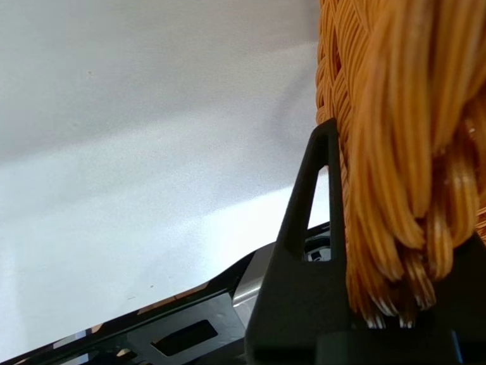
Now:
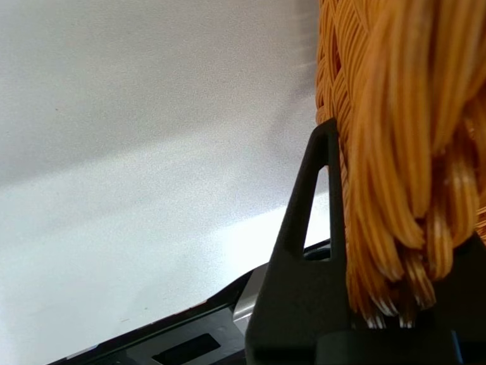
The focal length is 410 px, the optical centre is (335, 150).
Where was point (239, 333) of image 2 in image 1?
[238, 322]
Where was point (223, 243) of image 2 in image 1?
[223, 225]
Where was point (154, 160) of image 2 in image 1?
[163, 141]
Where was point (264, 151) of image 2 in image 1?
[265, 136]
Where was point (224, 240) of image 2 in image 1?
[225, 222]
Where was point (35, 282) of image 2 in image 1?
[49, 256]
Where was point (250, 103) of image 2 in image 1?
[253, 90]
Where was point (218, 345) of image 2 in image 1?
[215, 333]
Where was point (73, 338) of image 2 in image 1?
[80, 314]
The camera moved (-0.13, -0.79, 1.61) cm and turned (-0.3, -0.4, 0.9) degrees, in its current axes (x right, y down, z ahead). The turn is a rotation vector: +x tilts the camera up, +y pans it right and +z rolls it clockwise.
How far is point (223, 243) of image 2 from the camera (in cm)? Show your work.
Match in image 1: (223, 225)
Lens distortion: small
With the camera's turn undone = (223, 225) rotated by (0.3, 0.4, -0.9) degrees = (227, 224)
Shift in y = 224 - 243 = -19 px
Pixels from centre = 224 - 150 = 74 px
Depth = (focal length * move down - pixels from centre * move ahead) / shift = (410 * (-0.79) - 74 * 1.61) / (-19) = (-323.9 - 119.14) / (-19) = -443.04 / (-19) = 23.3 cm
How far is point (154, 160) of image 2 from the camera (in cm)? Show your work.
Match in image 1: (163, 141)
Lens distortion: small
With the camera's turn undone = (163, 141) rotated by (0.3, 0.4, -0.9) degrees = (166, 142)
Shift in y = 142 - 160 = -18 px
Pixels from centre = 142 - 150 = -8 px
Depth = (focal length * move down - pixels from centre * move ahead) / shift = (410 * (-0.79) - (-8) * 1.61) / (-18) = (-323.9 - (-12.88)) / (-18) = -311.02 / (-18) = 17.3 cm
